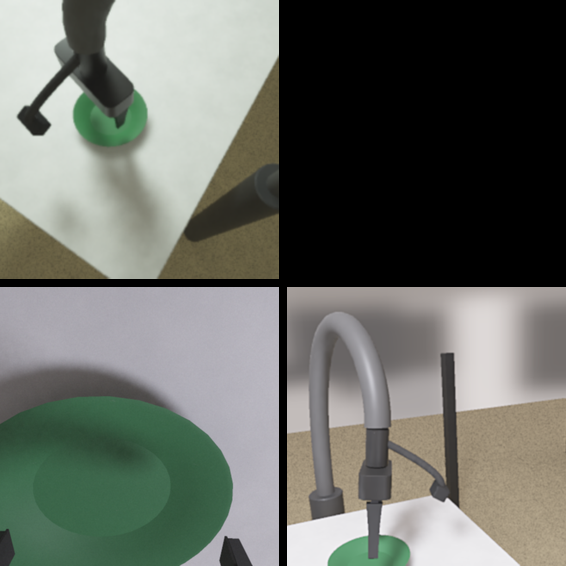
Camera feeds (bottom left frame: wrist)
the plate at (97,484) from fingertips, gripper axes = left by 1.6 cm; up by 0.1 cm; forward by 4.4 cm
